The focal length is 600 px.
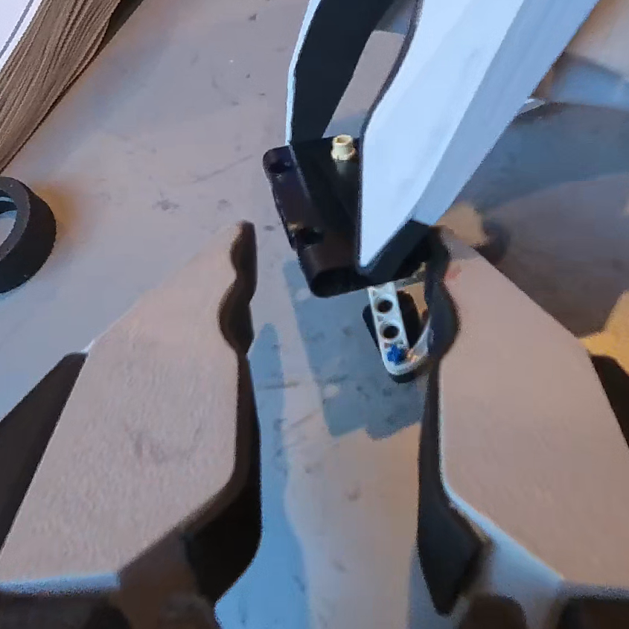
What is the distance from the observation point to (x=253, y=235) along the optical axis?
5.17 inches

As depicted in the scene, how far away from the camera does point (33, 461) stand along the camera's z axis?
0.079 meters

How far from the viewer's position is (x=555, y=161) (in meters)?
0.184

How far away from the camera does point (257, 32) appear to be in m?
0.239

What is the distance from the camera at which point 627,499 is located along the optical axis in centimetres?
7.1

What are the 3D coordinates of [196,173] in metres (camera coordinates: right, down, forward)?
(-0.042, -0.052, 0.217)

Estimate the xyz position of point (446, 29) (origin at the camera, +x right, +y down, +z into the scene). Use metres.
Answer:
(0.021, -0.044, 0.090)

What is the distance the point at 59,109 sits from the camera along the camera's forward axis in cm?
24.7

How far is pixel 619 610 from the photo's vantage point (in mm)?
61

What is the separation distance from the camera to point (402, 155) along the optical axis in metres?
0.101

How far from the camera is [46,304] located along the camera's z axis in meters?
0.209
